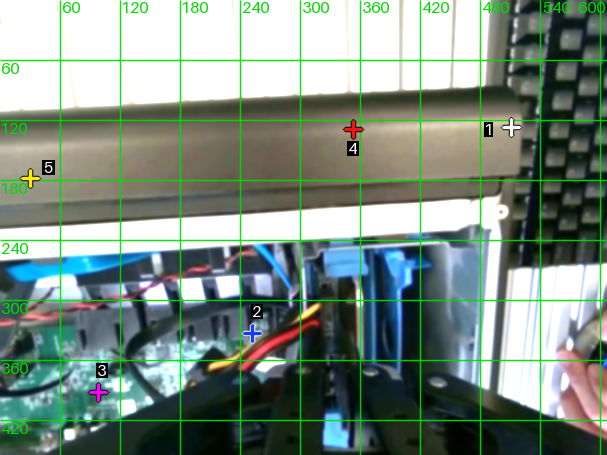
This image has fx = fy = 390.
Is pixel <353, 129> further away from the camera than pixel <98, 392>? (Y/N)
N.
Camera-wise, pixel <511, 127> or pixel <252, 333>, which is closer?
Pixel <511, 127>.
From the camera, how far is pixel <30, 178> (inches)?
About 4.9 inches.
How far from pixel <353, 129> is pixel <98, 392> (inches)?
About 12.1 inches.
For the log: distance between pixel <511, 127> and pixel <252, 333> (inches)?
About 6.7 inches.
